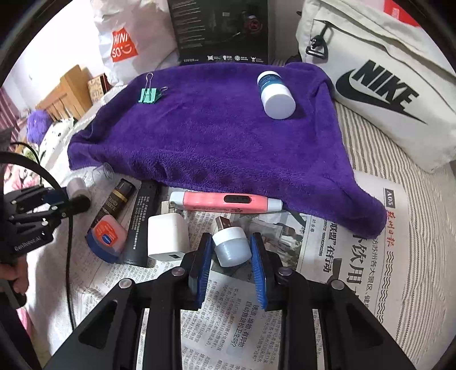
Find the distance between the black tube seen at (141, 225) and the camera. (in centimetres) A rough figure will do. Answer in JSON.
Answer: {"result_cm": 13}
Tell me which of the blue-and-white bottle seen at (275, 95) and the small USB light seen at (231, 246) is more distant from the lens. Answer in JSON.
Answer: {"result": "blue-and-white bottle"}
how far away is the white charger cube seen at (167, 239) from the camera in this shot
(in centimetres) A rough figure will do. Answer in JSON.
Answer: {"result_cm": 11}
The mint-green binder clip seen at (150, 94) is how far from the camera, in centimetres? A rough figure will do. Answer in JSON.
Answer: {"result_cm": 23}
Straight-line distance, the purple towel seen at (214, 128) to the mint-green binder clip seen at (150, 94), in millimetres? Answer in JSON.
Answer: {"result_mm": 152}
